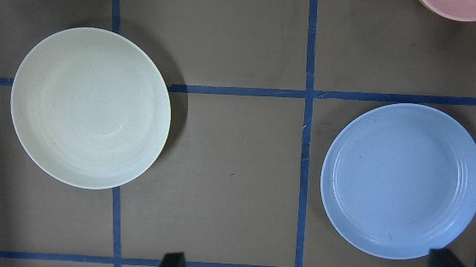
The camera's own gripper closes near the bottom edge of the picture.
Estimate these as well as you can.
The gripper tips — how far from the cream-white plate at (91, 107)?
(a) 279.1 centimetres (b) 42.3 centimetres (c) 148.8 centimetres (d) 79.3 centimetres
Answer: (b)
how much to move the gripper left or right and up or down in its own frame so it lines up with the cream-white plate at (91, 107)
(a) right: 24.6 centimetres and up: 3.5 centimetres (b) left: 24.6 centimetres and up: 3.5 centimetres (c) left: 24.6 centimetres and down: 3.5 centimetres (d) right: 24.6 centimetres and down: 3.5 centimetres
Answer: (b)
